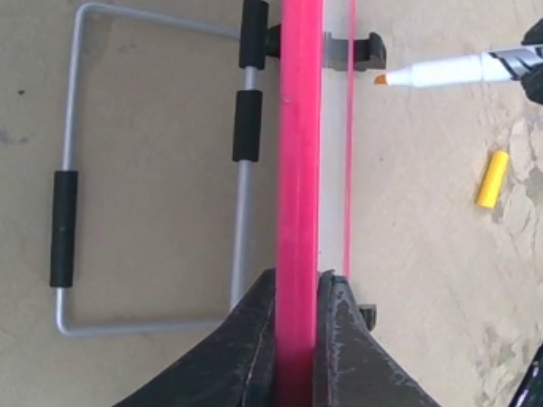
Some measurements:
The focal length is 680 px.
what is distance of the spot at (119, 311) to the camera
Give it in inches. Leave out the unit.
13.3

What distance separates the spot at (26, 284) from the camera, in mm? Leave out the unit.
317

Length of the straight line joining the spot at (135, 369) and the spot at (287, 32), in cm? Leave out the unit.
27.2

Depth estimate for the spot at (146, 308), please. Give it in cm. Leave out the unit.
34.5

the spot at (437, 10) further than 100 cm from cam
no

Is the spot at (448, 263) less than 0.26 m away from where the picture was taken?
no

